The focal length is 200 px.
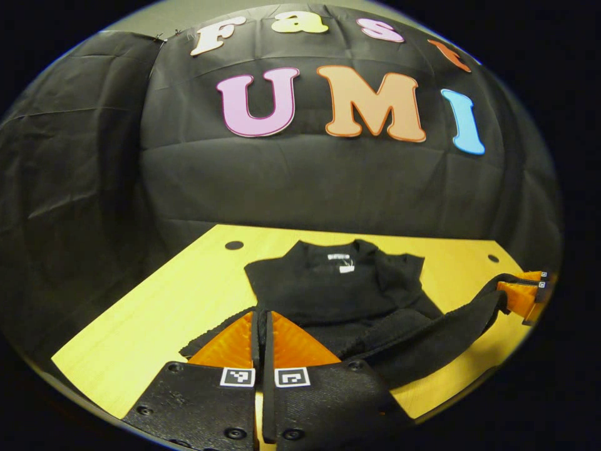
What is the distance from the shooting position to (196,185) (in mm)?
649

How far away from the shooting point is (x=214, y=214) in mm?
686

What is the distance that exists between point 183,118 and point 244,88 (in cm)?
28.2

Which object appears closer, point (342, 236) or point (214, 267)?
point (214, 267)

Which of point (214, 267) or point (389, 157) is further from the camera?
point (389, 157)

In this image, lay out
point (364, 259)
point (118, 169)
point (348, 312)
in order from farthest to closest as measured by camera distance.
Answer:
point (118, 169) → point (364, 259) → point (348, 312)

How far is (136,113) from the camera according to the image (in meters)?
0.505

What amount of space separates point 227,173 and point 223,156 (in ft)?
0.233

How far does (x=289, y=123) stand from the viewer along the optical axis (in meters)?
0.554

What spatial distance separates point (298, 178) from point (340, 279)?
0.397m

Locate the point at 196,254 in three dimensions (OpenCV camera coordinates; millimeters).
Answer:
(-266, 87, 455)

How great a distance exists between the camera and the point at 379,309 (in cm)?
25.8

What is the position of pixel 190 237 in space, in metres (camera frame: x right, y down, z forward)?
(-0.460, 0.056, 0.742)

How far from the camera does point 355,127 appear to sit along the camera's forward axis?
523 millimetres

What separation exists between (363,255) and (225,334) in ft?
1.136

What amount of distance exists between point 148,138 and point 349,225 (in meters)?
0.913

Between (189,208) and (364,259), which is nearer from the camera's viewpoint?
(364,259)

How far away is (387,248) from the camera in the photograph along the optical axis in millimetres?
545

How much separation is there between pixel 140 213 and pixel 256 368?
2.949 ft

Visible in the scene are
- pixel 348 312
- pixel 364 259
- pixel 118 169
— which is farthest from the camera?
pixel 118 169

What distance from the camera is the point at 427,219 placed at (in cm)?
59.6

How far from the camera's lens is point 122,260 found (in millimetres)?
528

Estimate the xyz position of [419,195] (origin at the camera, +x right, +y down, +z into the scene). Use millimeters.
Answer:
(397, -109, 567)
